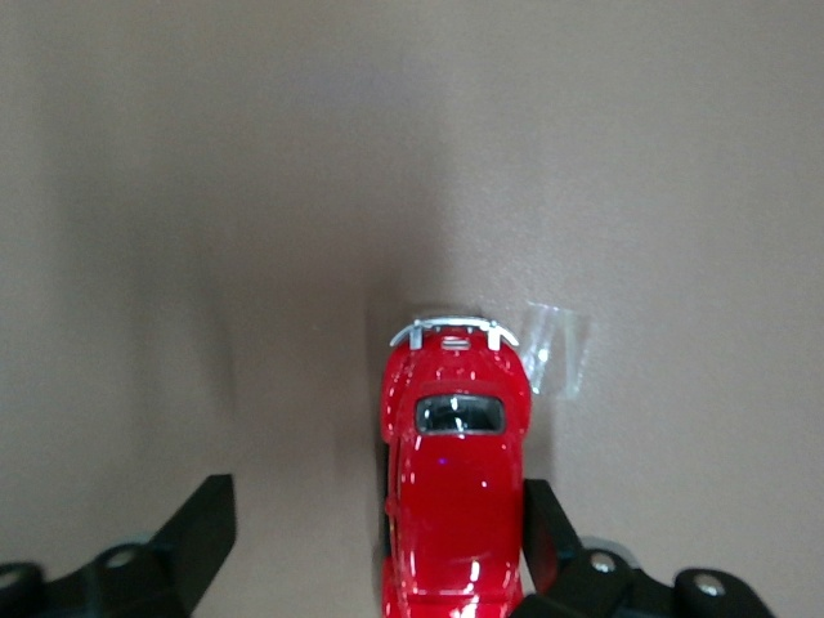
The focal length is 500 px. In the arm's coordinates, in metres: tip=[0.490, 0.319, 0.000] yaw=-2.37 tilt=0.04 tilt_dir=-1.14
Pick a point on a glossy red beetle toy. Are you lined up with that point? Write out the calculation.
Glossy red beetle toy: pixel (456, 385)
Going straight down, the gripper lands at: (382, 492)
Gap right in the image ≈ 0.023 m
Gap up in the image ≈ 0.039 m
Image right, in the arm's axes = (cos(yaw), sin(yaw)) = (cos(-2.37), sin(-2.37)) = (-0.717, -0.697)
Image up, in the arm's axes = (-sin(yaw), cos(yaw)) = (0.697, -0.717)
Move = gap right × image right + gap up × image up = 0.023 × (-0.717, -0.697) + 0.039 × (0.697, -0.717) = (0.011, -0.044) m
Goal = tip + move = (0.490, 0.319) + (0.011, -0.044) = (0.501, 0.275) m
Length of the move = √(0.011² + (-0.044)²) = 0.045 m
Lined up (within 0.02 m)? 0.045 ≥ 0.02, so no
